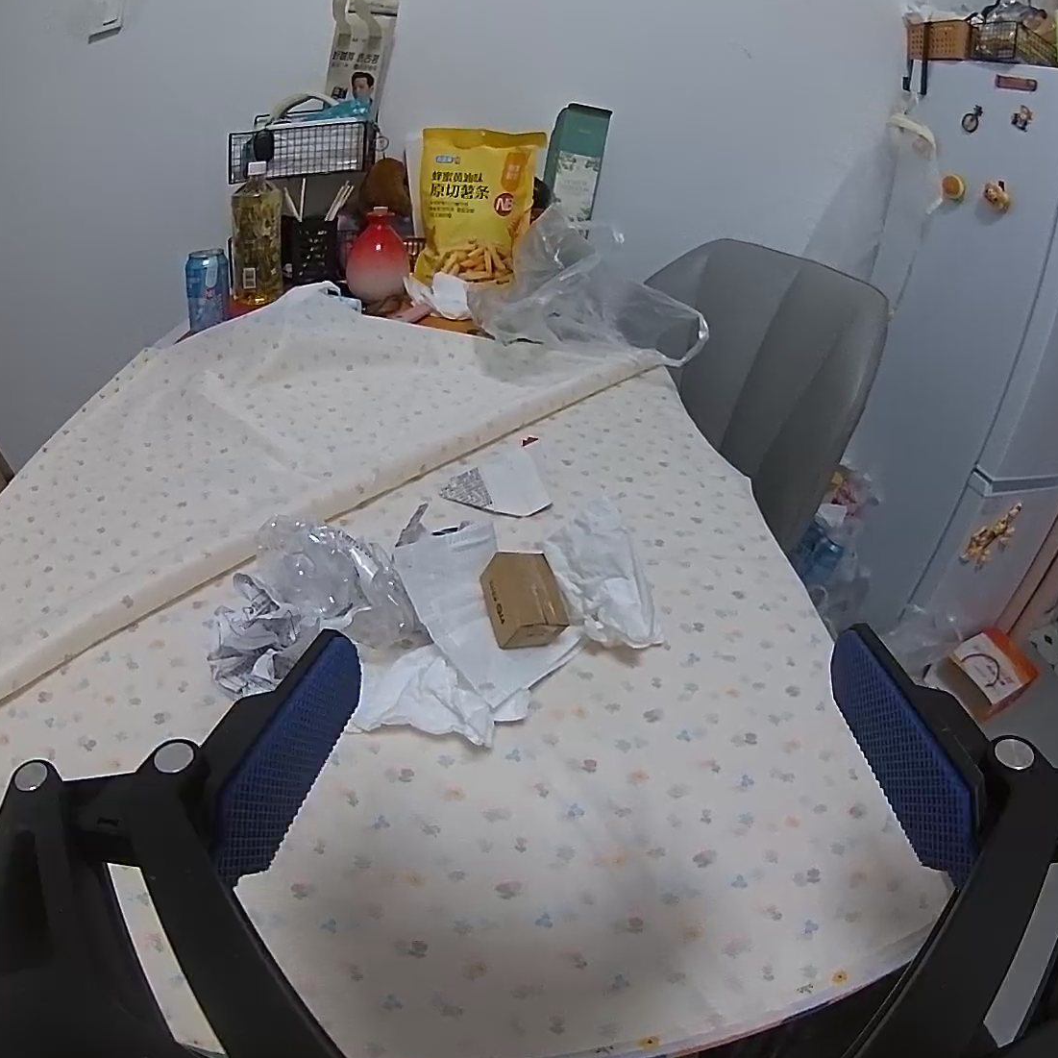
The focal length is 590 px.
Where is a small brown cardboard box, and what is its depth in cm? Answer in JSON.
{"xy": [526, 600], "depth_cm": 30.1}
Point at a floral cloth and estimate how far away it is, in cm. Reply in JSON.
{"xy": [554, 852], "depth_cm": 22.0}
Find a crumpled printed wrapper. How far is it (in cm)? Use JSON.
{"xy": [247, 641], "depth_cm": 23.3}
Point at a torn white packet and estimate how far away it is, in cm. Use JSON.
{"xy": [503, 482], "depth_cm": 43.0}
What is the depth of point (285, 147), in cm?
79.3
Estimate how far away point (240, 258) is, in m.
0.777
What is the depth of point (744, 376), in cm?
95.5
